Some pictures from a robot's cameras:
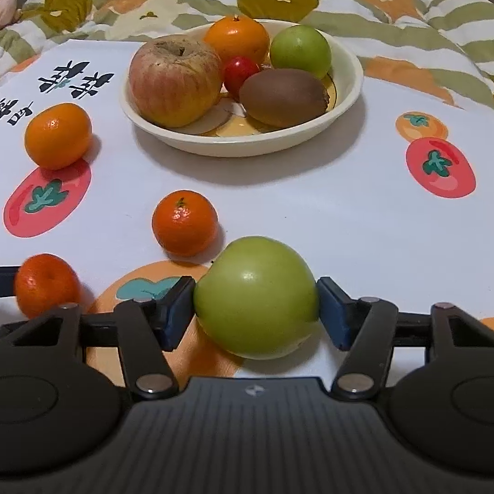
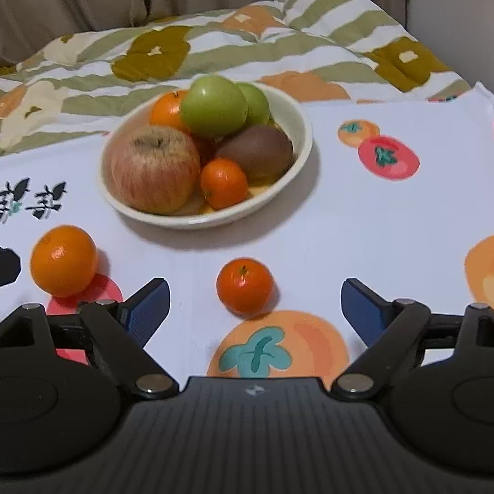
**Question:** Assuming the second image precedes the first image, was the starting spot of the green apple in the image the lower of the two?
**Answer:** no

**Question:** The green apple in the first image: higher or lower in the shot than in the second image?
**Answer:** lower

